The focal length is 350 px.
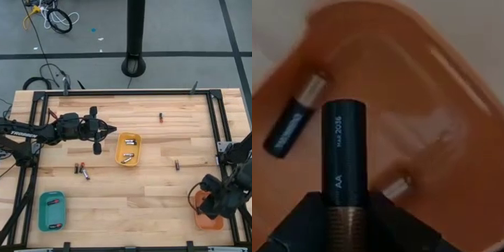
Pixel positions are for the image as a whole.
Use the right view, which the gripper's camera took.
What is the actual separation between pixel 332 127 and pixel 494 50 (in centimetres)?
9.7

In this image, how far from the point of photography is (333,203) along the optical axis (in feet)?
0.308

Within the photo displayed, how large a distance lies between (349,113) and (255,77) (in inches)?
3.71

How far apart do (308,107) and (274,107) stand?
2.4cm

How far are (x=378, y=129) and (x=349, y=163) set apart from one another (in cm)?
8.5

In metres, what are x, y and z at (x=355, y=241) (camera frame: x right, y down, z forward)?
(-0.006, 0.030, 0.091)

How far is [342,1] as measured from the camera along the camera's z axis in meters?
0.109

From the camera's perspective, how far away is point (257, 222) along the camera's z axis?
19.7cm

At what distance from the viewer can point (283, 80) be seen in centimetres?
15.8

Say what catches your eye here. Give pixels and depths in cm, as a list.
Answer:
- orange tray (472, 165): 17.7 cm
- black AA battery (342, 153): 9.9 cm

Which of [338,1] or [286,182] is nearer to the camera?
[338,1]

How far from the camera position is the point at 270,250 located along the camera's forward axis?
6.3cm

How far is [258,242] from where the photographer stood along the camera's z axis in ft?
0.639

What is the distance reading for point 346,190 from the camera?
95mm

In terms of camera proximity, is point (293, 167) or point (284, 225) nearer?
point (284, 225)

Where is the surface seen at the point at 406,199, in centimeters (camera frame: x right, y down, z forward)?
(1.4, 3.8, 18.8)

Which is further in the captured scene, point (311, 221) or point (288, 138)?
point (288, 138)

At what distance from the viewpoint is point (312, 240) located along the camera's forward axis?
69 millimetres
